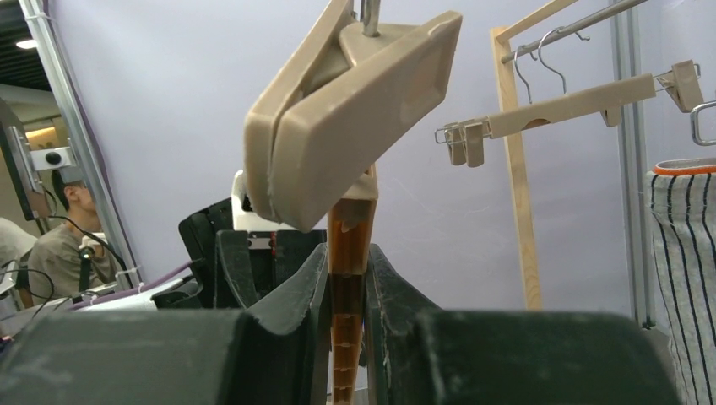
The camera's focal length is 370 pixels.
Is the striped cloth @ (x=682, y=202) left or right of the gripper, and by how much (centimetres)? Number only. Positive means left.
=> -15.8
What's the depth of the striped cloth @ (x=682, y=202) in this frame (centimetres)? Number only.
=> 17.0
